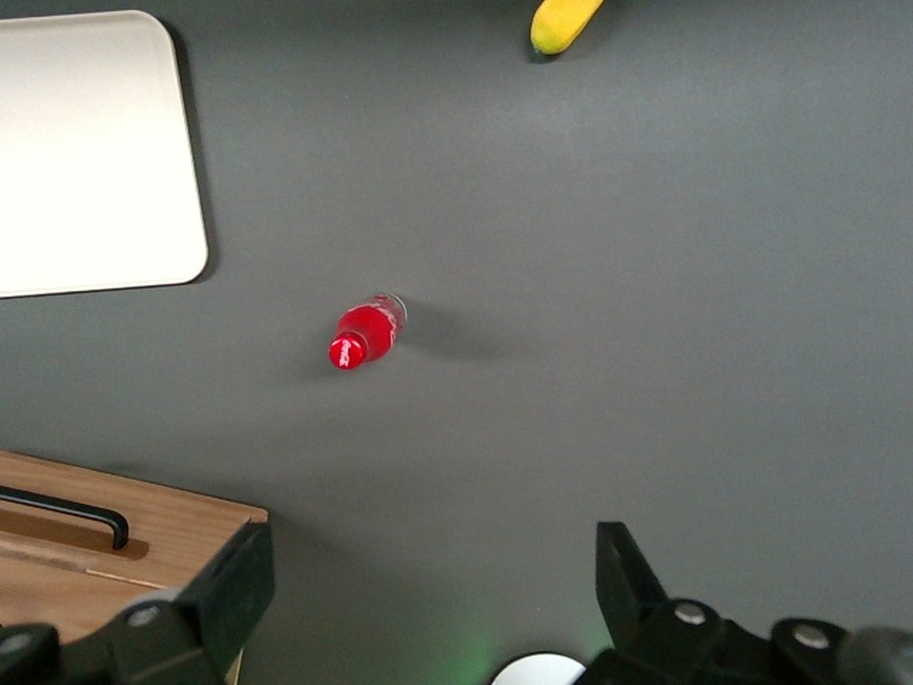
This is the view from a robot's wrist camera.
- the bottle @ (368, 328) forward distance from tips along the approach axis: 33.2 centimetres
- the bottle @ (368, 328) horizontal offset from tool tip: Left: 7.4 centimetres
